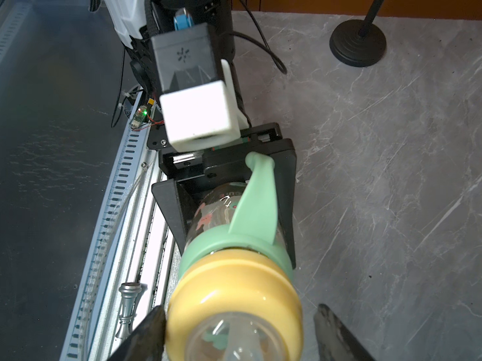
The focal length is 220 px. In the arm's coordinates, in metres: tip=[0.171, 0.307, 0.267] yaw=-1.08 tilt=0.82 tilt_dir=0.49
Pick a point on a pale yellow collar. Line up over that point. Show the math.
Pale yellow collar: pixel (231, 298)
Where the gripper would land: (241, 317)
Offset right in the image: about -0.004 m
Offset up in the image: about 0.008 m
Image right, in the arm's axes = (cos(yaw), sin(yaw)) = (cos(-1.08), sin(-1.08)) = (0.471, -0.882)
Image up, in the arm's axes = (-sin(yaw), cos(yaw)) = (0.882, 0.471)
Move = offset right * image right + offset up * image up = -0.004 * (0.471, -0.882) + 0.008 * (0.882, 0.471) = (0.005, 0.007) m
Goal = tip + move = (0.171, 0.307) + (0.005, 0.007) = (0.176, 0.314) m
Length of the move = sqrt(0.005^2 + 0.007^2) = 0.009 m
Already lined up (within 0.02 m)? 0.009 < 0.02, so yes
